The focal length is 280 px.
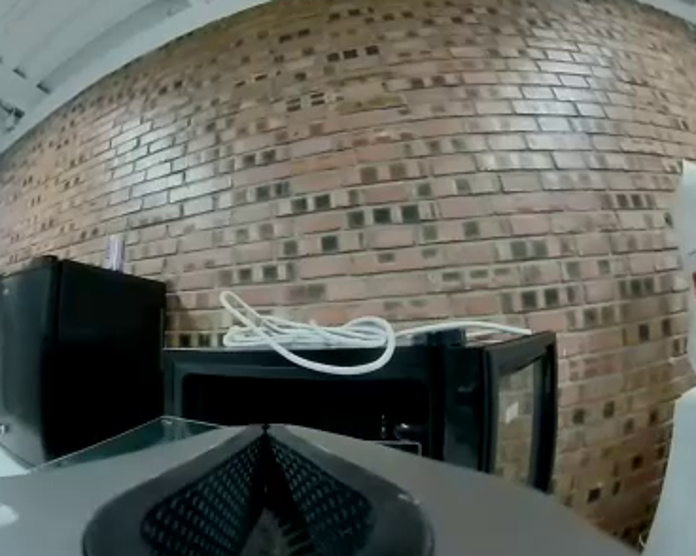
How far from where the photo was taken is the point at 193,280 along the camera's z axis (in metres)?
0.753

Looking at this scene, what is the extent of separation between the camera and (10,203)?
3.095 ft

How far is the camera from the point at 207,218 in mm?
784

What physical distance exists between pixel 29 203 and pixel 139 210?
0.998 meters

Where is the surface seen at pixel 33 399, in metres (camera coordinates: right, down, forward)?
(-0.585, 0.245, 0.304)

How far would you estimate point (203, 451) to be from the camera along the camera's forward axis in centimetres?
7.3

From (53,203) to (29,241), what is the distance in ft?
0.889

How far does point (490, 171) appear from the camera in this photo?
753 mm

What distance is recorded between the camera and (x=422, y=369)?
0.957ft

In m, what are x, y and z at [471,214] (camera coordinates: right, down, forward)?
(0.319, -0.159, 0.735)

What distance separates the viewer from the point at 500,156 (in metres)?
0.759

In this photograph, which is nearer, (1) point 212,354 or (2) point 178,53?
(1) point 212,354

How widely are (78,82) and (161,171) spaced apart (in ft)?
4.296

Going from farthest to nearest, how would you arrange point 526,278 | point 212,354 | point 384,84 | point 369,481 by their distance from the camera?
point 384,84, point 526,278, point 212,354, point 369,481

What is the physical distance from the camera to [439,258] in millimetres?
721

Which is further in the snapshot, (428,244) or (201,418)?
(428,244)

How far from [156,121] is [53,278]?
0.841 metres

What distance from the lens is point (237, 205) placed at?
785 millimetres

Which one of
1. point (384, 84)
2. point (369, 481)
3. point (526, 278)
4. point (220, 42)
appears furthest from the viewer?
point (220, 42)

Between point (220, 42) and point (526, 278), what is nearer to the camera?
point (526, 278)

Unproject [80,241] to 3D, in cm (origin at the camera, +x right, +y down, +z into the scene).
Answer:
(-106.7, -16.5, 82.3)

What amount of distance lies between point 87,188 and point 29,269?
2.546ft

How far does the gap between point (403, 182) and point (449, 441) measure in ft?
2.135
